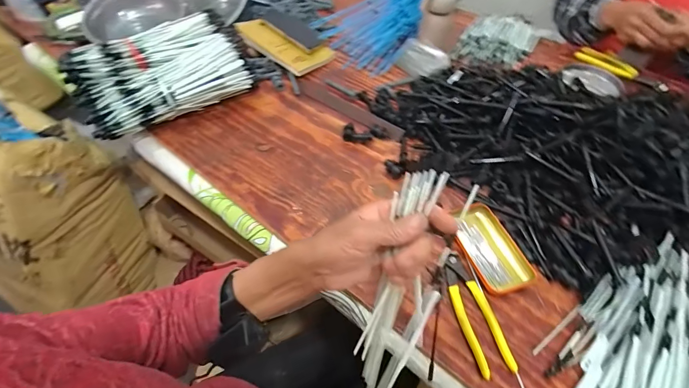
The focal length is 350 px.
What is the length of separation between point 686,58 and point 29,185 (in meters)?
1.598

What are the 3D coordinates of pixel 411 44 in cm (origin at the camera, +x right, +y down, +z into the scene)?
(16.3, -36.3, 85.8)

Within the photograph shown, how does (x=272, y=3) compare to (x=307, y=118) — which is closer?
(x=307, y=118)

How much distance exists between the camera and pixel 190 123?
0.761 m

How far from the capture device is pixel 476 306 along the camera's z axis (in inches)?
19.60

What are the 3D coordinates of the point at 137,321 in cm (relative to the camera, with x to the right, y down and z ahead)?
(-20.5, 12.6, 34.9)

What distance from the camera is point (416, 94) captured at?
767 millimetres

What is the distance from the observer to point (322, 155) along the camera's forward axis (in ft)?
2.249

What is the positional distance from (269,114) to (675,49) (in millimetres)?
1038

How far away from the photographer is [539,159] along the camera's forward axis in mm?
631

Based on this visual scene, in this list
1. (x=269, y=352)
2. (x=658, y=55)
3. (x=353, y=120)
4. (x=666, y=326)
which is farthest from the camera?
(x=658, y=55)

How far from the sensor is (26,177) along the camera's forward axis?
70.7cm

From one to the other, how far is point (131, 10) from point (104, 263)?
720 millimetres

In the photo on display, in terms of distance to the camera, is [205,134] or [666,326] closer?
[666,326]

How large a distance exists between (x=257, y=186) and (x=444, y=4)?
620 mm

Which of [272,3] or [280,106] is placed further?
[272,3]

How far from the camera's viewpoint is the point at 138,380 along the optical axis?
264 millimetres

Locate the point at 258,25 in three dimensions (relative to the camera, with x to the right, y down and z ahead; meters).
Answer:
(-0.231, -0.452, 0.947)

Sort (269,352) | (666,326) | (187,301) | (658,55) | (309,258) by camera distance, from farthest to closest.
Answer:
1. (658,55)
2. (269,352)
3. (666,326)
4. (187,301)
5. (309,258)

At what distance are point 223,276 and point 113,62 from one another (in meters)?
0.606

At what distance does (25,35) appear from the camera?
103.8cm

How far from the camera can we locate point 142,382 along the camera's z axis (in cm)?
26.5

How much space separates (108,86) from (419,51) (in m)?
0.684
